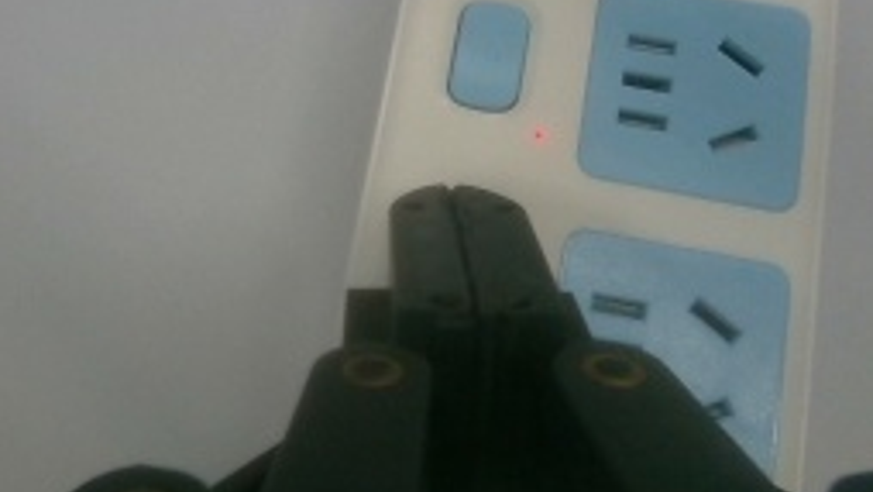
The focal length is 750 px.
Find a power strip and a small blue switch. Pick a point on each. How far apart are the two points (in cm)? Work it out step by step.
Power strip: at (610, 87), depth ≈ 12.0 cm
Small blue switch: at (493, 32), depth ≈ 12.3 cm
Difference in the image plane ≈ 2.1 cm
Depth difference = 12.3 − 12.0 = 0.3 cm
Straight-line distance = √(difference in the image plane² + depth difference²) = √(2.1² + 0.3²) = 2.1 cm
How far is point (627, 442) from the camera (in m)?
0.062
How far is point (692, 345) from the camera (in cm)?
11.1
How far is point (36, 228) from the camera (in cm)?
14.5
